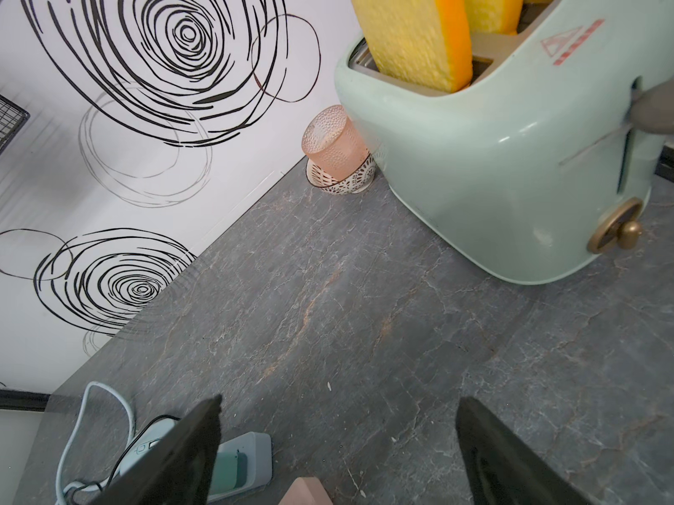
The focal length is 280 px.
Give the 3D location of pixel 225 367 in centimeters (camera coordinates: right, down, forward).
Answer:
(-16.0, 15.3, 40.8)

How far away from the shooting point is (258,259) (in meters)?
0.480

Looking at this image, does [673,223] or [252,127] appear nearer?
[673,223]

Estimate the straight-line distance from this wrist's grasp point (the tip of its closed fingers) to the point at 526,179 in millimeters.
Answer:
137

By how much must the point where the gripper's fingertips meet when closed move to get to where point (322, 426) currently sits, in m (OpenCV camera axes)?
(-0.016, 0.115, 0.193)

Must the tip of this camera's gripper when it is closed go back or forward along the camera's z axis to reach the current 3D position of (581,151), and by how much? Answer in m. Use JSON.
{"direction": "forward", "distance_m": 0.035}

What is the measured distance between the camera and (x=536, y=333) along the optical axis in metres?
0.223

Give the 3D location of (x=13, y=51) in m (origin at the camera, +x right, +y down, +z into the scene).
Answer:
(-0.422, -0.246, 0.371)

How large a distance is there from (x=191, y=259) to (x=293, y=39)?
469 mm

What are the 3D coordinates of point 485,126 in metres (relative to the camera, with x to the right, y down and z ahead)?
(0.073, -0.058, 0.138)

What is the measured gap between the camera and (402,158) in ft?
0.702

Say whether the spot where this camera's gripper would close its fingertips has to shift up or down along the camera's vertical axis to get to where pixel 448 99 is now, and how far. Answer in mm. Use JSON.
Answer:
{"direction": "up", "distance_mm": 128}

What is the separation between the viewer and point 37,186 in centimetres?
47.0

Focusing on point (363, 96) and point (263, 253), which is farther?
point (263, 253)

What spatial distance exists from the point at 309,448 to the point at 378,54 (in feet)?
1.128

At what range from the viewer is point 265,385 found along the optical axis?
1.154 feet

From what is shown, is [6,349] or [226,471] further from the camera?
[6,349]

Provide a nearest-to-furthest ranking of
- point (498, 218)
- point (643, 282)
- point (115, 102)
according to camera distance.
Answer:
point (498, 218), point (643, 282), point (115, 102)

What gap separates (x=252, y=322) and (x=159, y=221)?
0.322 m

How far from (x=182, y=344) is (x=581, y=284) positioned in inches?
21.66

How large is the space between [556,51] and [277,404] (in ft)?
1.193

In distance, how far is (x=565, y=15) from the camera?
0.132 meters

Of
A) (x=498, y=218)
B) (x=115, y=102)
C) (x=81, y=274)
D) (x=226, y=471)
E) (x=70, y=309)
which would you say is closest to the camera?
(x=498, y=218)

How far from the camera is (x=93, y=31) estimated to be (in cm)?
38.4

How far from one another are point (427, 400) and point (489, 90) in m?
0.222

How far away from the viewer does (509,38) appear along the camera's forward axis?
15.2 cm

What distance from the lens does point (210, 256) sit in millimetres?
578
